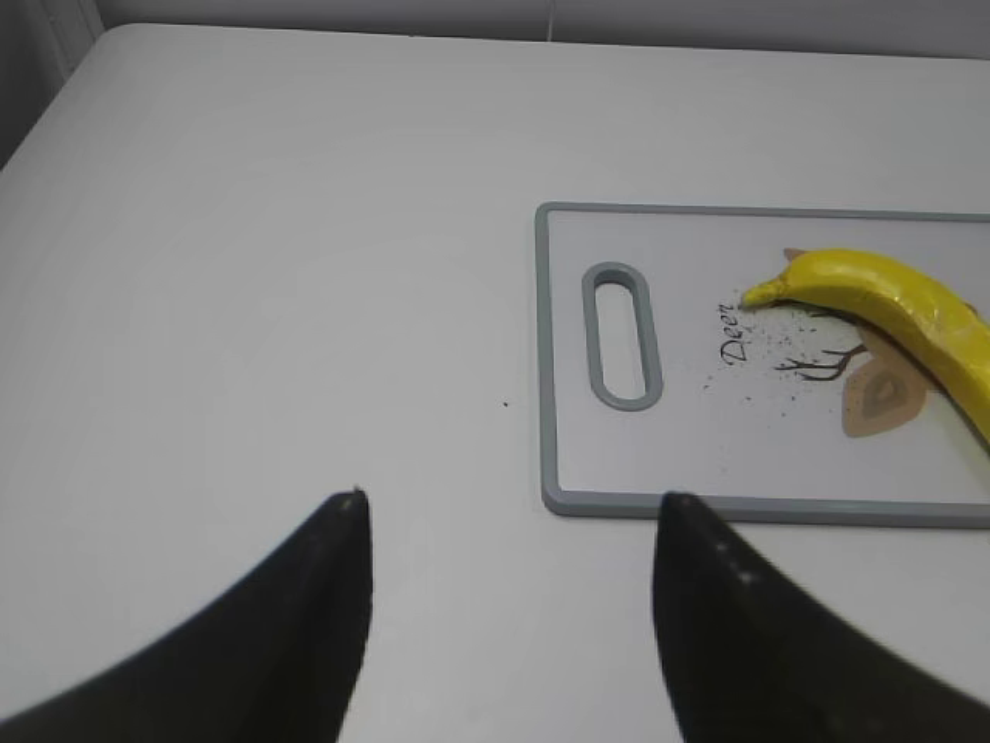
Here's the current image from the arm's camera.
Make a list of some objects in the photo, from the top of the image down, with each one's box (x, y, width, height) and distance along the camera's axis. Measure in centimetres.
- white cutting board: [537, 204, 453, 322], 40.0 cm
- yellow banana: [741, 249, 249, 194], 41.6 cm

